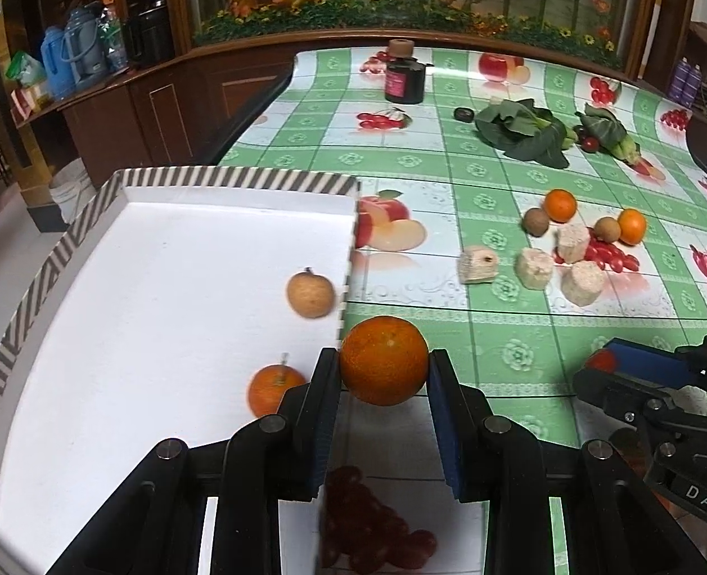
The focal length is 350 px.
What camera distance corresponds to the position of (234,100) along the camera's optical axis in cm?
113.8

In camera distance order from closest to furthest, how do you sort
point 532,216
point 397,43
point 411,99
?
point 532,216 → point 397,43 → point 411,99

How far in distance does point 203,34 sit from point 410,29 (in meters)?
0.773

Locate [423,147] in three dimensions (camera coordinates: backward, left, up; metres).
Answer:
(-0.343, -0.073, 0.149)

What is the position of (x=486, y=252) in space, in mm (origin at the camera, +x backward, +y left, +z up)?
(-208, -84, 22)

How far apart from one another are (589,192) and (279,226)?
1.018 ft

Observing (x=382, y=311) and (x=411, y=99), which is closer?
(x=382, y=311)

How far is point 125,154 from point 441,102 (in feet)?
4.286

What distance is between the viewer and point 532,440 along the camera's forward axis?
0.069 m

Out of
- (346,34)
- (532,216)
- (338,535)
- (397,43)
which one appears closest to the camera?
(338,535)

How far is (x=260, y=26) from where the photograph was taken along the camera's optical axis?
0.949 m

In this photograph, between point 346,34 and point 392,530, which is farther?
point 346,34

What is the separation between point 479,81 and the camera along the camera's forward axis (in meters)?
0.464

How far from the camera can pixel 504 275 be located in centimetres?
22.8

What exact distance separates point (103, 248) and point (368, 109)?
354 mm

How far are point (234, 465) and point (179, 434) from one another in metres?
0.119

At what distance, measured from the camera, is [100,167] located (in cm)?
116.4

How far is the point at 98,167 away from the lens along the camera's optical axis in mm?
1165

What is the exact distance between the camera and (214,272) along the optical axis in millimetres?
225

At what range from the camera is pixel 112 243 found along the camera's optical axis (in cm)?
23.8

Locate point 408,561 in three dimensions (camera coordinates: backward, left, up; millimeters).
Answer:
(-121, -22, -126)

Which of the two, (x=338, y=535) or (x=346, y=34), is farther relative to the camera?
(x=346, y=34)

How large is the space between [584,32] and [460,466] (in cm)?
156.2
